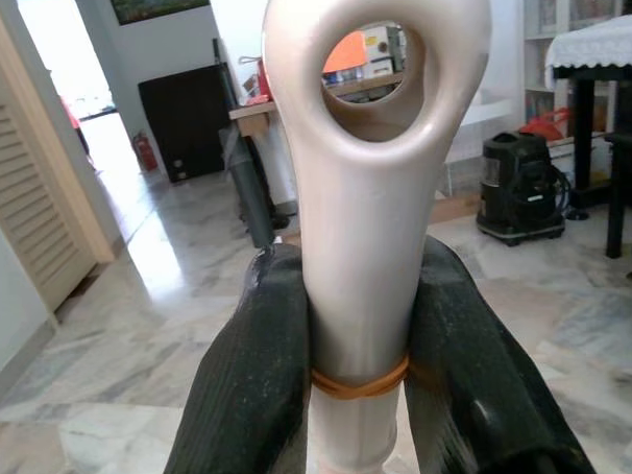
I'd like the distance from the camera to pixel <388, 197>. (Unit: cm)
6.5 cm

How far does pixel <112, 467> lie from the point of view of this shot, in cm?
110.8 cm

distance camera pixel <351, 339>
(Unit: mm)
75 mm

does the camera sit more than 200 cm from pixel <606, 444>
No

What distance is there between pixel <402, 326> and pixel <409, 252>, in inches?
0.6 in

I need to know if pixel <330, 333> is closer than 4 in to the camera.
Yes

